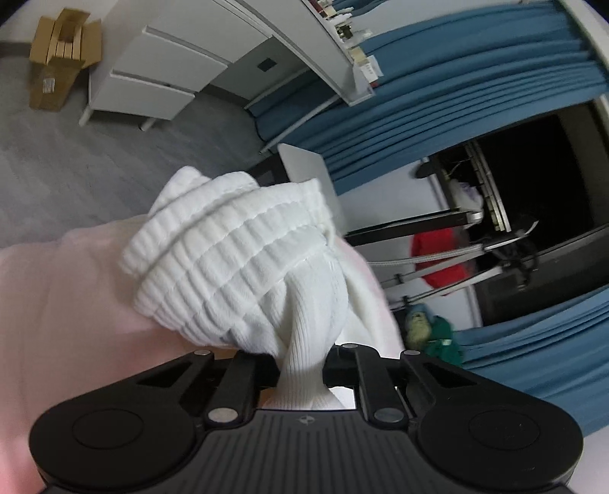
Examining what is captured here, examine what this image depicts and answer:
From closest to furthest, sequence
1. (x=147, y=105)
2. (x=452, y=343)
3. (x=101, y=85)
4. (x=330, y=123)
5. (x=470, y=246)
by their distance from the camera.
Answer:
(x=101, y=85), (x=147, y=105), (x=470, y=246), (x=452, y=343), (x=330, y=123)

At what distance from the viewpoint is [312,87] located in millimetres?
1673

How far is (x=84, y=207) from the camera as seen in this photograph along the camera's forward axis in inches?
27.15

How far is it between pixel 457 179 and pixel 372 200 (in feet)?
2.845

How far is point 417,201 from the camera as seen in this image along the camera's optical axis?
1.696m

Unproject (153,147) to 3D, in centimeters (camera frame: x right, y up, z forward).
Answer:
(-66.5, 50.9, 101.2)

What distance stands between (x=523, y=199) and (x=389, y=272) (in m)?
1.197

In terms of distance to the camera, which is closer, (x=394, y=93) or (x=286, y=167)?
(x=286, y=167)

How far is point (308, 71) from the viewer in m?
1.617

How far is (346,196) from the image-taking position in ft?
6.117

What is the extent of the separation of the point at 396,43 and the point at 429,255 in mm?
1605

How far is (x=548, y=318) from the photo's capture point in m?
1.265

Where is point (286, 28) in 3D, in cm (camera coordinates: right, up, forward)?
(-7.9, 83.0, 72.9)

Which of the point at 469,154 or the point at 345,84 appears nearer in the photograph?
the point at 345,84

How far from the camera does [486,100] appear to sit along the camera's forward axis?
1357 millimetres

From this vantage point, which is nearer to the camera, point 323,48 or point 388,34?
point 323,48

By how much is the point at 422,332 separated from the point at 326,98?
1571 mm

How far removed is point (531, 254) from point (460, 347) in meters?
0.923

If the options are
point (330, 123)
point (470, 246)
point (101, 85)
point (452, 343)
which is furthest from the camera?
point (330, 123)

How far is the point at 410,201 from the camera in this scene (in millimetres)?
1712

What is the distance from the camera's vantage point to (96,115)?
0.756m

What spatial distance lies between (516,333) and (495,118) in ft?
4.488

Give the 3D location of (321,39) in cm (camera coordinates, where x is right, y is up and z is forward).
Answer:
(5.2, 88.8, 85.1)
